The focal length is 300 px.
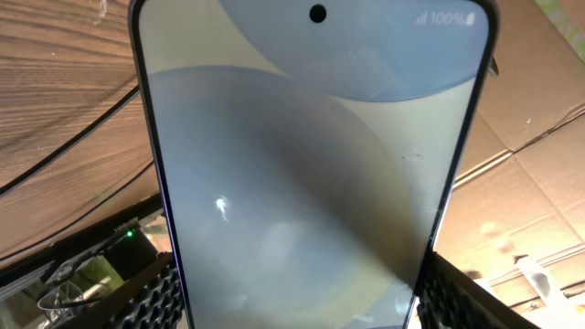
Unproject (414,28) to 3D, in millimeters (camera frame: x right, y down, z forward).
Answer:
(25, -28, 61)

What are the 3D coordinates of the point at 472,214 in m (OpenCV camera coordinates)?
(0.500, 0.138, 0.826)

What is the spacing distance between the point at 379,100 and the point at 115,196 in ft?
1.336

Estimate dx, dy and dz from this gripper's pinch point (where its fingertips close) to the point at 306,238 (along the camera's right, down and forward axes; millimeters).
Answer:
(5, -13, -11)

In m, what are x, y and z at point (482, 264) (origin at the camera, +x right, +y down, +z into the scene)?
(0.548, 0.288, 0.854)

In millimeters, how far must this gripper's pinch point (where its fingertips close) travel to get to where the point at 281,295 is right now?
8

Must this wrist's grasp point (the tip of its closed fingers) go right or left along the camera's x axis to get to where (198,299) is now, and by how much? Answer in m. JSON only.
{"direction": "left", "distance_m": 0.029}

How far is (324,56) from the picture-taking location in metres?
0.064

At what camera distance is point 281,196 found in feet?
0.257

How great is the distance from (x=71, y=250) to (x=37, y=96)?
315mm

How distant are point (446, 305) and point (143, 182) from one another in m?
0.420

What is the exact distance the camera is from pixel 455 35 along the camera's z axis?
0.061 m

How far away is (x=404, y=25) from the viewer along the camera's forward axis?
61 mm

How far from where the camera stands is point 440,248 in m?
0.880

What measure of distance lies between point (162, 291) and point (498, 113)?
0.875m

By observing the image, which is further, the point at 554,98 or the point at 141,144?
the point at 554,98

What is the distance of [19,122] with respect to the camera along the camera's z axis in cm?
16.3

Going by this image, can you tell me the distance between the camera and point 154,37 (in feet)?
0.204

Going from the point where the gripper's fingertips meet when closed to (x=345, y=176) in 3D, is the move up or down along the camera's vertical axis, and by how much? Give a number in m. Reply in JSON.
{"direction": "up", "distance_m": 0.031}

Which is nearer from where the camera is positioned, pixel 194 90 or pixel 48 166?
pixel 194 90

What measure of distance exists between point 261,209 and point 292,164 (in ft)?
0.051

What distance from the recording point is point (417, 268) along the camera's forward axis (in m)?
0.088

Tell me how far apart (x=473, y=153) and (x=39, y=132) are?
0.874 m

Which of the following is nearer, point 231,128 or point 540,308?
point 231,128

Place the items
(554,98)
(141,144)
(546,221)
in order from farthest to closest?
(546,221)
(554,98)
(141,144)

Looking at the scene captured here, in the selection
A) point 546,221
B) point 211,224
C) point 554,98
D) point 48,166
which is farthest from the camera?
point 546,221

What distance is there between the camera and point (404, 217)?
3.17 inches
